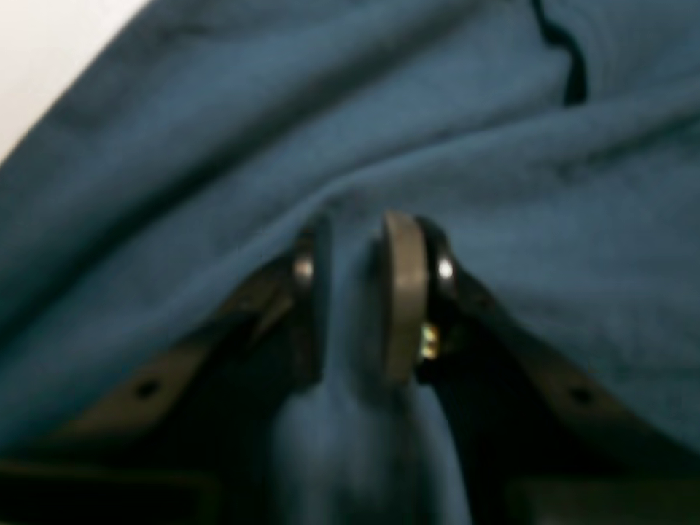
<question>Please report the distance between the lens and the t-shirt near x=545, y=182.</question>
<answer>Approx. 0.140 metres.</answer>
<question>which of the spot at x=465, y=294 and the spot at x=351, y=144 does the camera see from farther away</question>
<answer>The spot at x=351, y=144.</answer>
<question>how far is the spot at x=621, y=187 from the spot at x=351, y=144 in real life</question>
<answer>Approx. 0.105 metres.</answer>
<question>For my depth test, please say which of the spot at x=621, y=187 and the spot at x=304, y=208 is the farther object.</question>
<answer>The spot at x=621, y=187.</answer>
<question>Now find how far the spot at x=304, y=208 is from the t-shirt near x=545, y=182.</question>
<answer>Approx. 0.086 metres.</answer>
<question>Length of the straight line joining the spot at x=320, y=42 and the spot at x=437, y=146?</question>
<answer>Approx. 0.050 metres.</answer>
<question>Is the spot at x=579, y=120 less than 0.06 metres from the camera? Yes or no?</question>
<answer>No.</answer>
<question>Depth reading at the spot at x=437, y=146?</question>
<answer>Approx. 0.136 metres.</answer>
